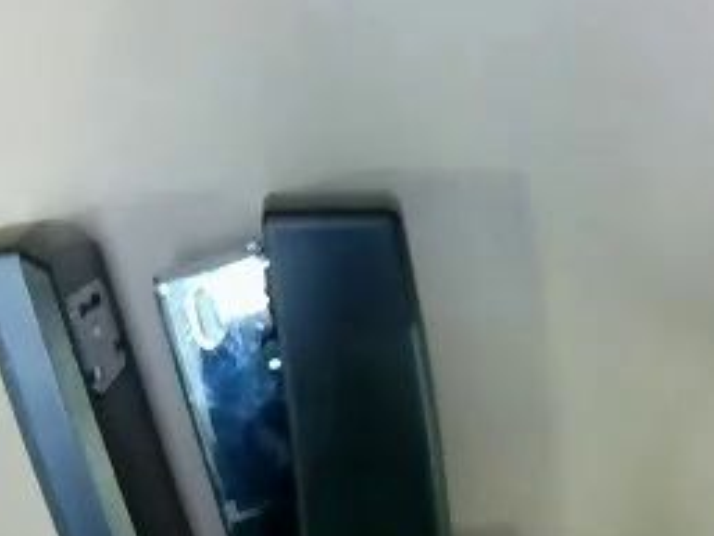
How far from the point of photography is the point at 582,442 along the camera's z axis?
0.15 m

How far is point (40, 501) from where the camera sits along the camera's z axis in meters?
0.15

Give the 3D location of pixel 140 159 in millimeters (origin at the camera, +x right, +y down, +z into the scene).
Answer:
(-32, -16, 145)

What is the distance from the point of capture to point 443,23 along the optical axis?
142 millimetres

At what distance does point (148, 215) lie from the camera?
146 mm

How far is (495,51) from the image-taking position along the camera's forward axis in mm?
143

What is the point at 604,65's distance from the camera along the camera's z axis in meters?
0.14

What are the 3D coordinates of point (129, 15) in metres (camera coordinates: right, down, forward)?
(-0.033, -0.037, 0.142)

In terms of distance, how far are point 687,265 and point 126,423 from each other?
85 millimetres

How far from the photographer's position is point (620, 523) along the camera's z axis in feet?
0.50

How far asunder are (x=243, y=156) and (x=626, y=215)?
0.06m

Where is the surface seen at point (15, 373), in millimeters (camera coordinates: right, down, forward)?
(-42, 13, 120)

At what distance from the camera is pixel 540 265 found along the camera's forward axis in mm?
147

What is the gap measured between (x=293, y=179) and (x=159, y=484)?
0.05 metres

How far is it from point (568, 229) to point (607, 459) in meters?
0.04

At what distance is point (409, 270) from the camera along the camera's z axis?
0.12 meters

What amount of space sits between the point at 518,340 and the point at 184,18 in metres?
0.07
